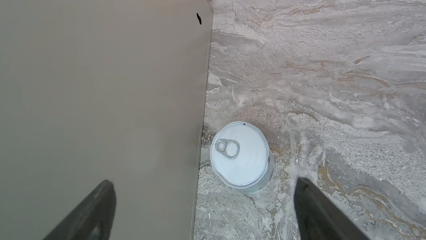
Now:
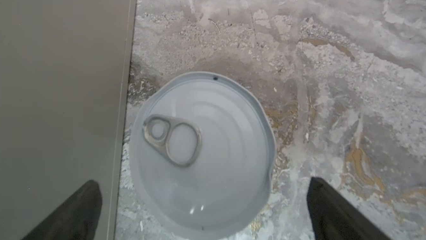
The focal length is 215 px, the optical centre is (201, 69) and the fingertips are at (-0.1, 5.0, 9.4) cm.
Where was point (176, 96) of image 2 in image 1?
[229, 131]
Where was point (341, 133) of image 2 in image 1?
[315, 158]
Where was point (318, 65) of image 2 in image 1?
[299, 124]
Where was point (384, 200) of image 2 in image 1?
[341, 194]
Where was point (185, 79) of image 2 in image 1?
[232, 124]
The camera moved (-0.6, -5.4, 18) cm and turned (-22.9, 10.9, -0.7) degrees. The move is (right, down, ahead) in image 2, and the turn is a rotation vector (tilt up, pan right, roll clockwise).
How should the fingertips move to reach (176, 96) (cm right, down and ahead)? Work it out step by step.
Match in image 1: (229, 131)
Lens distortion: small, but non-square pixels can throw off triangulation
Estimated depth: about 11.5 cm
Right of the camera = (x - centre x) * depth / focal length = (176 - 201) * 11.5 / 215 = -1.3 cm
Down from the camera = (y - centre y) * depth / focal length = (96 - 69) * 11.5 / 215 = 1.4 cm
Offset = (right, down, depth) - fingertips = (-1.3, 1.4, 11.5) - (-0.1, 5.0, 9.4) = (-1.2, -3.6, 2.1) cm
If I closed now, would that point be between the fingertips? no
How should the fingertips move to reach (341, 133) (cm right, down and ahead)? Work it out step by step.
Match in image 1: (315, 158)
Lens distortion: small
Corrected for the turn = (315, 158) rotated by (22.9, -10.9, 0.7) degrees = (260, 65)
Shift in x = 260 - 341 = -81 px
Pixels from centre = 260 - 201 = 59 px
Depth = (focal length * move right - pixels from centre * move ahead) / shift = (215 * (-0.6) - 59 * 18) / (-81) = (-129 - 1062) / (-81) = -1191 / (-81) = 14.7 cm
Right of the camera: about 9.7 cm
Down from the camera: about 4.1 cm
Offset = (right, down, depth) - fingertips = (9.7, 4.1, 14.7) - (-0.1, 5.0, 9.4) = (9.8, -0.9, 5.3) cm
If I closed now, would that point be between the fingertips? no
